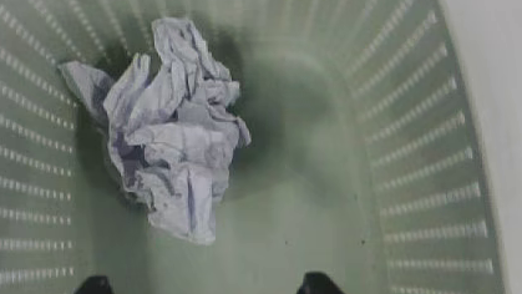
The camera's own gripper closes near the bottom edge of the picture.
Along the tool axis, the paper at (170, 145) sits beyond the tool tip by 9.7 centimetres.
